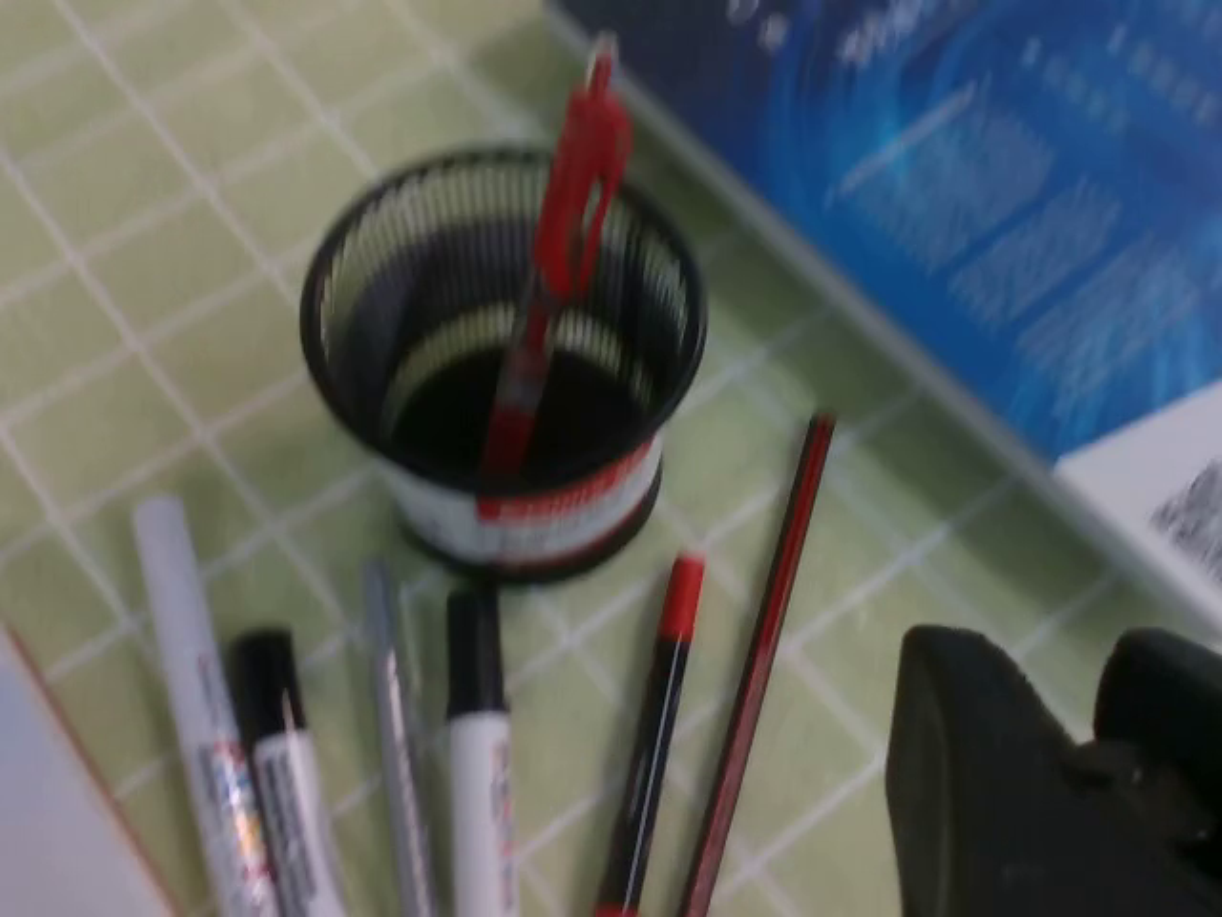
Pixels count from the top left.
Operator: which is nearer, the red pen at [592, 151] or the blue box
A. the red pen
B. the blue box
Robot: A
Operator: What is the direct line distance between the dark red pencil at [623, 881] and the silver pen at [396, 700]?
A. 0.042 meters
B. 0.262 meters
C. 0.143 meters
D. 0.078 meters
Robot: D
